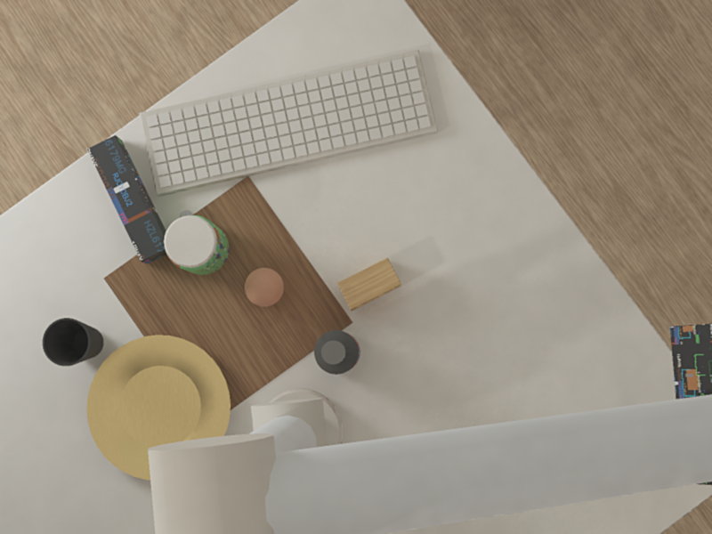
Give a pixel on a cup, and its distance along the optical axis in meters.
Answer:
(71, 342), 1.520 meters

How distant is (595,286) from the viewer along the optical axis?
4.986ft

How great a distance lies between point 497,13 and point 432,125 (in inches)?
40.91

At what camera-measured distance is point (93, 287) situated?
1.54 metres

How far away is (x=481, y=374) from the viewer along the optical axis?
4.964 ft

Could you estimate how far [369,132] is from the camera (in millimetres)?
1529

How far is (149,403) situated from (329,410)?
0.27 meters

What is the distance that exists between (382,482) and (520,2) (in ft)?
6.30

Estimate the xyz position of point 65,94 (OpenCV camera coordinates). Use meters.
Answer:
(-0.704, -0.417, 2.472)

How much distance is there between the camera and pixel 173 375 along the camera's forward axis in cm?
151.9

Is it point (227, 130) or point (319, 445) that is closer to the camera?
point (319, 445)

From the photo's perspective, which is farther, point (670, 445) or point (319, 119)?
point (319, 119)

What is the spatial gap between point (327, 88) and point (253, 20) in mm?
1017

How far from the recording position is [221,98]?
5.058 ft

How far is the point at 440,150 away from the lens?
5.058 ft

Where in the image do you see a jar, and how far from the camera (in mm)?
[196, 245], 1424 mm

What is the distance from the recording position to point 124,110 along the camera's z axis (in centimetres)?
246.5

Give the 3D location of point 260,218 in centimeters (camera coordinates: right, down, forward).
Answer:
(-14.4, -7.3, 153.9)

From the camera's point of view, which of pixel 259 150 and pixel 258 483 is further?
pixel 259 150
